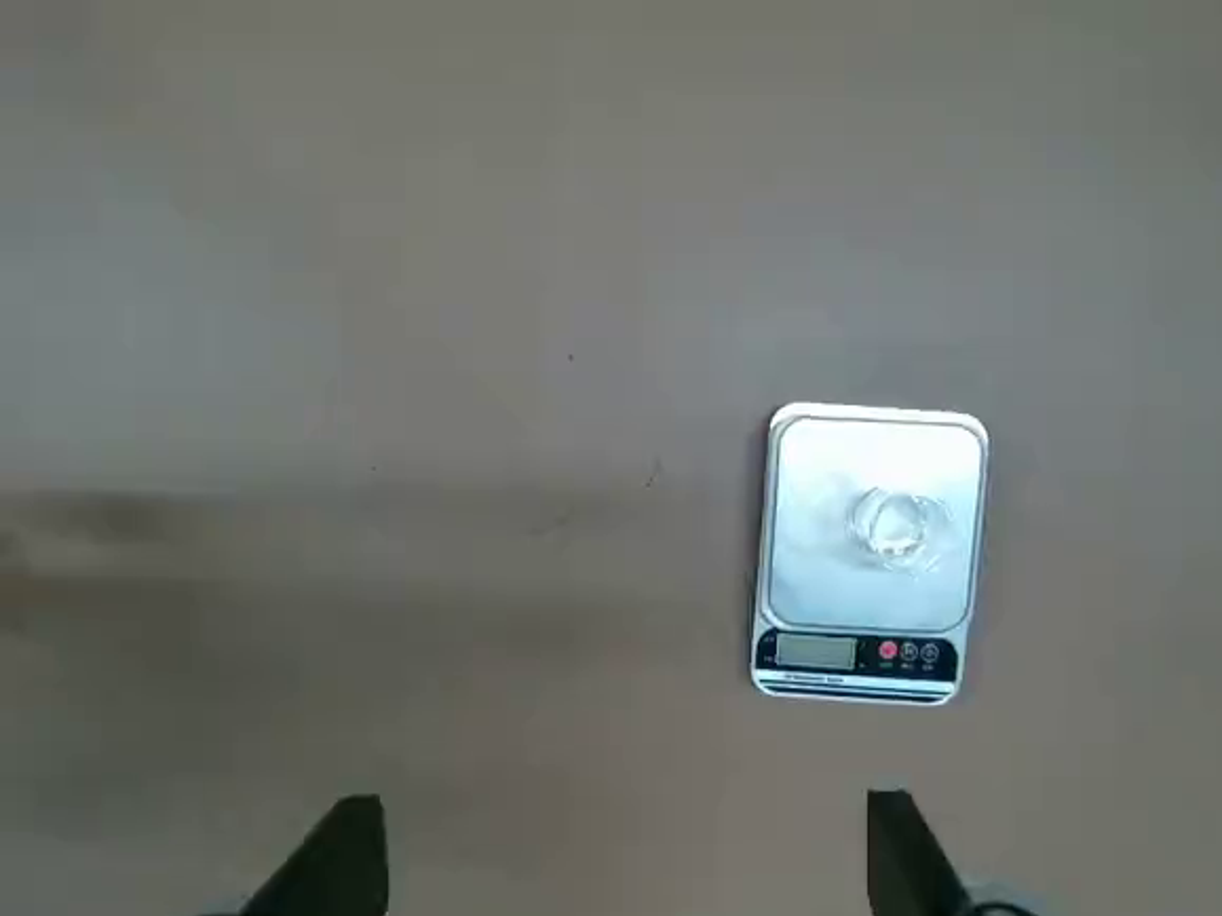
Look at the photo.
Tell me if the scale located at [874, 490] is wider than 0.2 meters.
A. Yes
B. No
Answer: B. No
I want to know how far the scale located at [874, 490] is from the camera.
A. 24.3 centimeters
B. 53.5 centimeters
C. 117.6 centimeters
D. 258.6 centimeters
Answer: B. 53.5 centimeters
